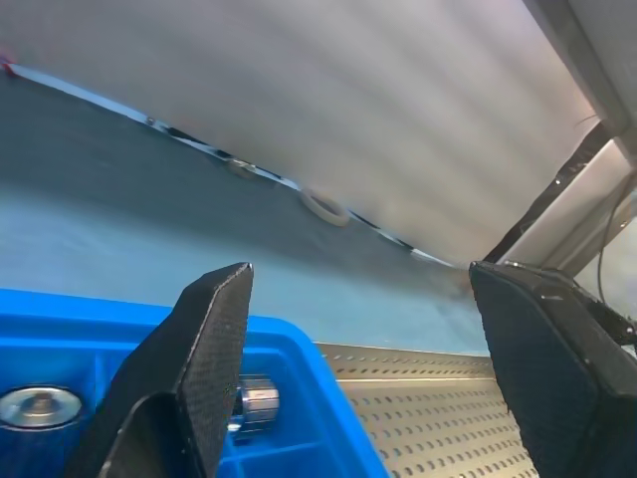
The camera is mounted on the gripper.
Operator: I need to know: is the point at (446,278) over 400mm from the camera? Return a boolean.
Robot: True
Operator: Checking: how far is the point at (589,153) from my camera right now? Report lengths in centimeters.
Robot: 87.8cm
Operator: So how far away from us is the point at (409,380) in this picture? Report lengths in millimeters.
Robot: 390mm
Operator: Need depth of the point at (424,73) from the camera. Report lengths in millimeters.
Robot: 632mm
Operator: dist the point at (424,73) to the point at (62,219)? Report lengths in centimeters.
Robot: 56.4cm
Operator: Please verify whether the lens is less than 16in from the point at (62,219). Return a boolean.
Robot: True
